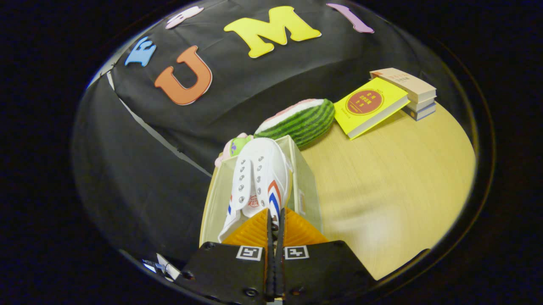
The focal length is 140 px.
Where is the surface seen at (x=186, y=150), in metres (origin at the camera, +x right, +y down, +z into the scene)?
(-0.623, -0.027, 0.813)

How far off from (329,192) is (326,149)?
0.161 meters

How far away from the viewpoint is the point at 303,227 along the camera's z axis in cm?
9.6

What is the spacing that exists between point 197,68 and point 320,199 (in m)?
0.784

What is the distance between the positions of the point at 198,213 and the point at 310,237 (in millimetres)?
861

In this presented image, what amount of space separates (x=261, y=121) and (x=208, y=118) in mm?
292

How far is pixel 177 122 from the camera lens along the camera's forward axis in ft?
2.084

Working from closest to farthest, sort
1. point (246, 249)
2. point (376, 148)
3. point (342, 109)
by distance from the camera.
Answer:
point (246, 249) → point (376, 148) → point (342, 109)

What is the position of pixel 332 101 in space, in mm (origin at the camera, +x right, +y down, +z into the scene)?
(291, -307, 606)

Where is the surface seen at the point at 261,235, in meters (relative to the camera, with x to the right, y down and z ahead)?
(-0.011, 0.072, 0.086)

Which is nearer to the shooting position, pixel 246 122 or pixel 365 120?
pixel 365 120

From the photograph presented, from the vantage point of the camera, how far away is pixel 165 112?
57.3 centimetres

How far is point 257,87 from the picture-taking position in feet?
1.803

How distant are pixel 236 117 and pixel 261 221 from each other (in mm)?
641

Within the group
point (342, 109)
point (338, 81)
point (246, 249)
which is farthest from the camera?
point (338, 81)

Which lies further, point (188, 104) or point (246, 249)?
point (188, 104)

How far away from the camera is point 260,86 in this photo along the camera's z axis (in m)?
0.548

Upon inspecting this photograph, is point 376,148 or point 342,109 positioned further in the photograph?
point 342,109

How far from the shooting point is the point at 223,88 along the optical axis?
541mm

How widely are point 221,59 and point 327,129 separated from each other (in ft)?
1.888

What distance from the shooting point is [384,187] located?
237 millimetres

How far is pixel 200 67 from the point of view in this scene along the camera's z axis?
1.447ft

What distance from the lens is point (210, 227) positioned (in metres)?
0.217
